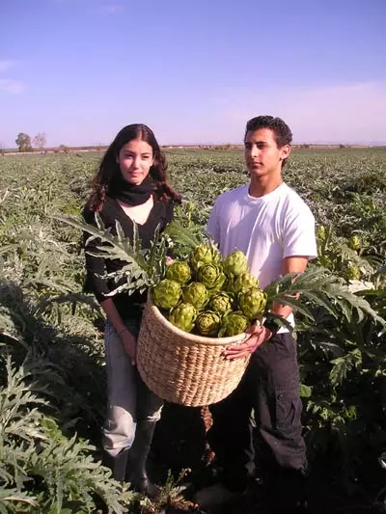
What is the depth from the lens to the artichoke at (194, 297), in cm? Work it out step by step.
Opposite edges: (185, 288), (207, 301)
Real span across the line of sight ≈ 10.1 cm
Span in pixels = √((207 − 185)² + (301 − 288)²) = 26 px
Focal length ≈ 510 px
Distance from the camera = focal length × real span ÷ span in pixels = 510 × 10.1 ÷ 26 = 198.1 cm
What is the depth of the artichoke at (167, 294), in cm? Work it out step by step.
Opposite edges: (166, 278), (166, 310)
Real span across the line of sight ≈ 12.1 cm
Span in pixels = 310 − 278 = 32 px
Distance from the camera = focal length × real span ÷ span in pixels = 510 × 12.1 ÷ 32 = 192.8 cm
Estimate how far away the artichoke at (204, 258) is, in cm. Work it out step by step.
Opposite edges: (189, 257), (220, 257)
Real span across the line of sight ≈ 12.4 cm
Span in pixels = 220 − 189 = 31 px
Distance from the camera = focal length × real span ÷ span in pixels = 510 × 12.4 ÷ 31 = 204.0 cm
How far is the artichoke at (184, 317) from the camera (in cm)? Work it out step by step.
Opposite edges: (190, 304), (177, 328)
Real span across the line of sight ≈ 10.3 cm
Span in pixels = √((190 − 177)² + (328 − 304)²) = 27 px
Distance from the camera = focal length × real span ÷ span in pixels = 510 × 10.3 ÷ 27 = 194.6 cm
